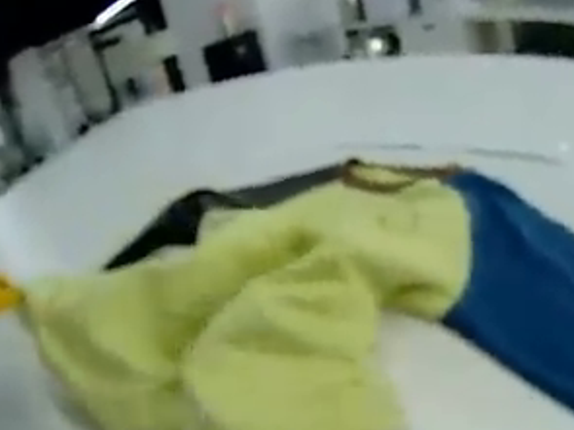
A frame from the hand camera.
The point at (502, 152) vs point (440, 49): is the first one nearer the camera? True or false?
true
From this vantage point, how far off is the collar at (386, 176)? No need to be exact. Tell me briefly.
The camera is 43 cm from the collar at (386, 176).
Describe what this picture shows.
A blurry close view of a crumpled piece of clothing lying on a white surface, with a cluttered room in the background.
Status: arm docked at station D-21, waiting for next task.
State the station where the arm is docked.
Station D-21
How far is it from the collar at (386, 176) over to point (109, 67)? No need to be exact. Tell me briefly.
About 645 cm, straight-line.
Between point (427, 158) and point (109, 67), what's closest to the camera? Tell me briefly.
Point (427, 158), by the look of it.
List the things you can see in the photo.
A yellow-green garment with a blue part and a brown-edged neckline, something dark behind it, a white surface, a bit of orange at the left edge, and a blurry background.
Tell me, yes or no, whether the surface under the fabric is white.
Yes, the surface under the fabric is white.
